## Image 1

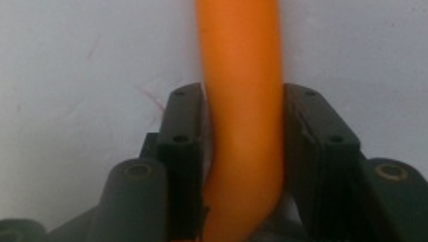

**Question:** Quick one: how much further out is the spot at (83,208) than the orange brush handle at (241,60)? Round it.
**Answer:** About 2 cm.

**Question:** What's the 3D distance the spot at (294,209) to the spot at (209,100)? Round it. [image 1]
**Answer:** About 3 cm.

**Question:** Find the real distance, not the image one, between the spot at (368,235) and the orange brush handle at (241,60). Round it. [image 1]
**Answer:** About 5 cm.

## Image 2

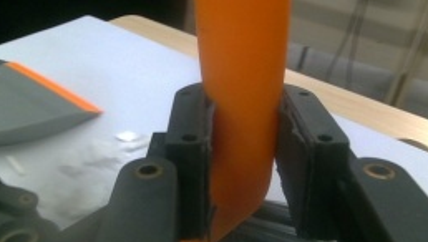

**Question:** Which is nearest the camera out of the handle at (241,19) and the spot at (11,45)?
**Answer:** The handle at (241,19).

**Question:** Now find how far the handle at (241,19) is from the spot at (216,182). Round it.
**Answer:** About 5 cm.

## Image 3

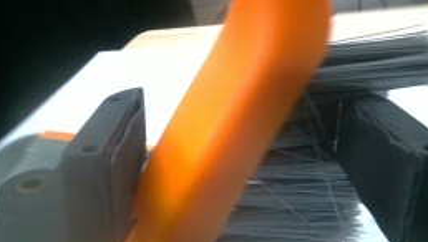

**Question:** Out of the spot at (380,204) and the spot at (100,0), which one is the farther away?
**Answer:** The spot at (100,0).

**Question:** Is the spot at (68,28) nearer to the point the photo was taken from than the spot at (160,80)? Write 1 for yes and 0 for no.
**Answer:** 0

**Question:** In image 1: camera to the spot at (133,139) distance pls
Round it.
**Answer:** About 11 cm.

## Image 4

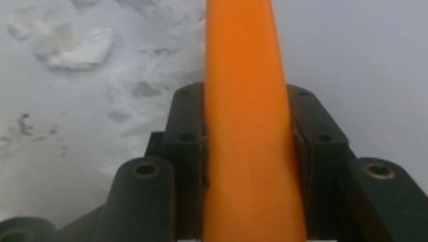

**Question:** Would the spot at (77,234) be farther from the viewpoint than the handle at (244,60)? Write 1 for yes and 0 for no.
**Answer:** 0

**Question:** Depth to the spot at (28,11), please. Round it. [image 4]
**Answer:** About 20 cm.

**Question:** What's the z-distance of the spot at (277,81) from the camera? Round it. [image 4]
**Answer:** About 9 cm.

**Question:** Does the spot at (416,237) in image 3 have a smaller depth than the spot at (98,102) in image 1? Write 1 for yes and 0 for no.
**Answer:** 1

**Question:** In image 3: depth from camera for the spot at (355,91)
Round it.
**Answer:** About 10 cm.

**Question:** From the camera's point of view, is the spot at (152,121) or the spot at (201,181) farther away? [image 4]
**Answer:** The spot at (152,121).

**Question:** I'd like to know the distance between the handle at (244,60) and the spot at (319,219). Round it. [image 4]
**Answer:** About 4 cm.

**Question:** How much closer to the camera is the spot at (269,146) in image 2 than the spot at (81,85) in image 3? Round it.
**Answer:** 42 cm.

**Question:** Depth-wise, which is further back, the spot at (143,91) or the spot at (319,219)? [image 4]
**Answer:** The spot at (143,91).

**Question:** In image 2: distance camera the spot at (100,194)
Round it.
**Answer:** About 31 cm.

